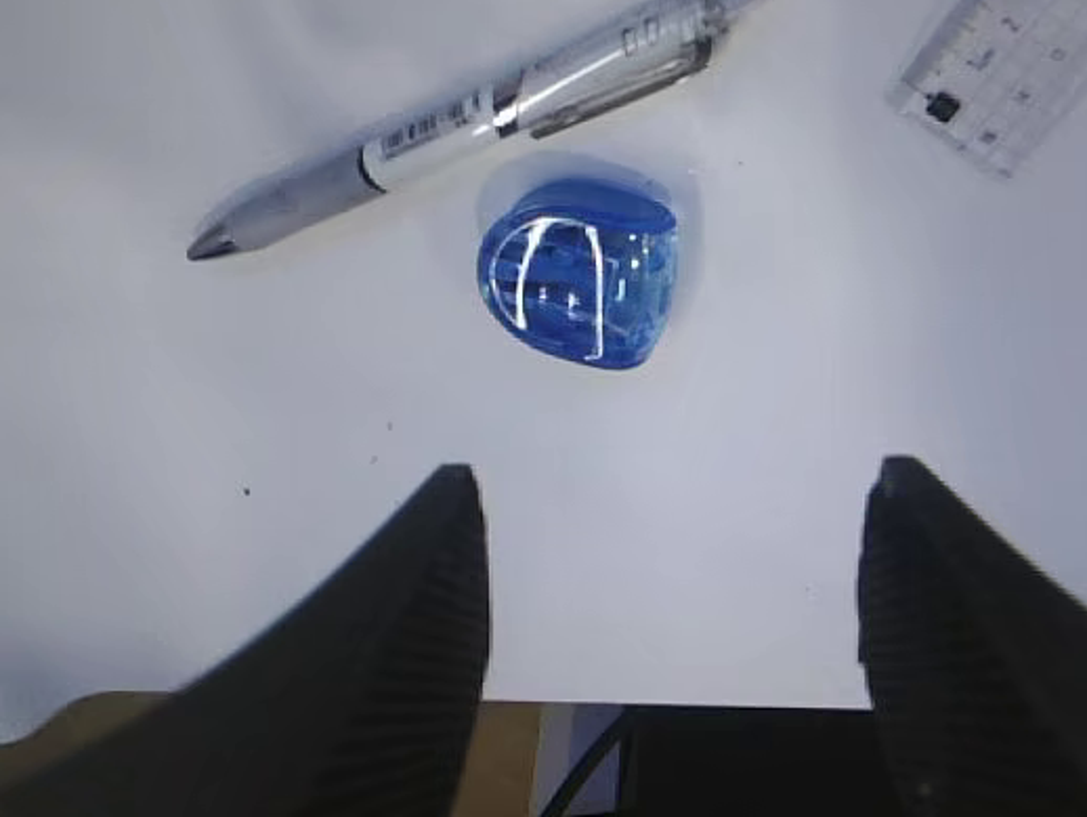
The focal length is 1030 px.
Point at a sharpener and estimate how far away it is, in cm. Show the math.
Position in the image: (582, 274)
Edge pixels: (480, 242), (675, 286)
Apparent span = √((675 - 480)² + (286 - 242)²) = 200 px
Real span ≈ 4.2 cm
Depth = focal length × real span / apparent span = 1030 × 4.2 / 200 = 21.6 cm
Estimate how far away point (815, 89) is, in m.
0.206
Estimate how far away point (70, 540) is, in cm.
30.3
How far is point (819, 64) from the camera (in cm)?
20.4
